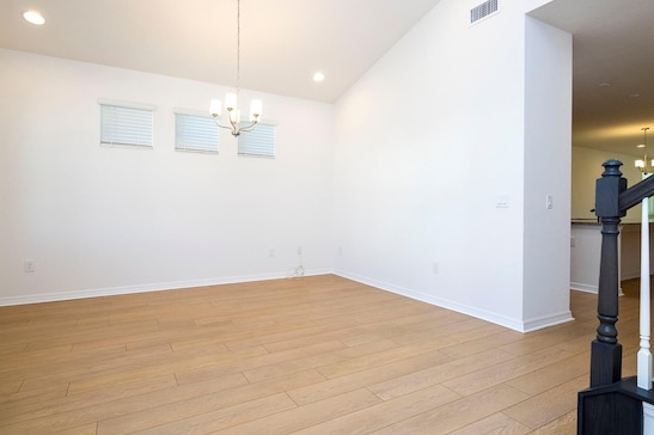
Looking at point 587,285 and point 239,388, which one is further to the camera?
point 587,285

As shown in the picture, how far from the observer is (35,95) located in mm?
3606

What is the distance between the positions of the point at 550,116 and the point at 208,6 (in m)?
3.60

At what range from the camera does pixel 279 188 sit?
5.17 meters

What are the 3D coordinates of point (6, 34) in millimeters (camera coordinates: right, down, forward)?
(-3392, -1941, 3258)

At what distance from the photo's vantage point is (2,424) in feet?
5.26

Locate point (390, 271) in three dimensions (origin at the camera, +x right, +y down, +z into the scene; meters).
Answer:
(0.85, 0.73, 4.51)

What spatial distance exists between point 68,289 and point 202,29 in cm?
347

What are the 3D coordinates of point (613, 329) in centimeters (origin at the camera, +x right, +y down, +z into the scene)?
(122, 48, 147)

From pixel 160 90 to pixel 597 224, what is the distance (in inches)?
236

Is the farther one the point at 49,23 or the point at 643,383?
the point at 49,23

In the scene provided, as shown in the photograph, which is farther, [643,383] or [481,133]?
[481,133]

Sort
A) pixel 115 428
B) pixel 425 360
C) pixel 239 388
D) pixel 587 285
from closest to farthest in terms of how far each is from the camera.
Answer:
pixel 115 428 → pixel 239 388 → pixel 425 360 → pixel 587 285

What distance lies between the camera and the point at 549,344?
274 cm

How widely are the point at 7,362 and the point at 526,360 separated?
3.66 metres

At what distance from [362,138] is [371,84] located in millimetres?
783

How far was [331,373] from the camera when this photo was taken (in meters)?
2.20

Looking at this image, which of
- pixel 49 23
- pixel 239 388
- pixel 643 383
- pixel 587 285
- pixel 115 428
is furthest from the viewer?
pixel 587 285

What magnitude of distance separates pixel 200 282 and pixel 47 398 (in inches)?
109

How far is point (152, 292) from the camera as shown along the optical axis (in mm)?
4212

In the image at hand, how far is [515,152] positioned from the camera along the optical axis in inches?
120

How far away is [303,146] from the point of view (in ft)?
17.7

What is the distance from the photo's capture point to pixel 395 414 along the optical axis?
178 cm
